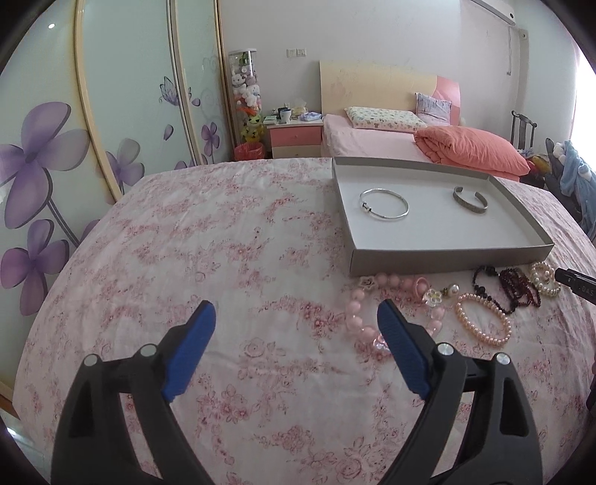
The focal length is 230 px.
the pink nightstand at pixel (295,138) distance from viewpoint: 179.6 centimeters
the grey cardboard tray at pixel (447,260) to the wide silver cuff at pixel (470,208) dist: 16.6 centimeters
the wide silver cuff at pixel (470,208) camera range: 27.4 centimeters
range to the grey cardboard tray at pixel (447,260): 18.4 centimeters
depth at the spot at pixel (457,404): 4.1 centimeters
closer to camera (the spot at pixel (151,313) vs the spot at pixel (288,69)): the spot at pixel (151,313)
foreground pick, the spot at pixel (348,147) vs the spot at pixel (264,419): the spot at pixel (264,419)
distance from camera to the spot at pixel (465,255): 17.9 centimeters
